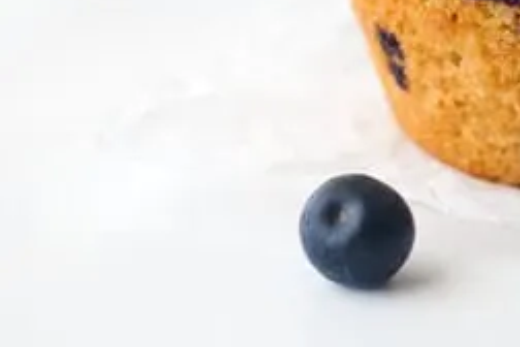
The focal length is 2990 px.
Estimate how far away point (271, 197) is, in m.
0.386
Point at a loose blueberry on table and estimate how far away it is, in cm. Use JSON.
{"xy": [358, 232], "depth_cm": 36.3}
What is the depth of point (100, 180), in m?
0.394
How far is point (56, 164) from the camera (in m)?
0.398
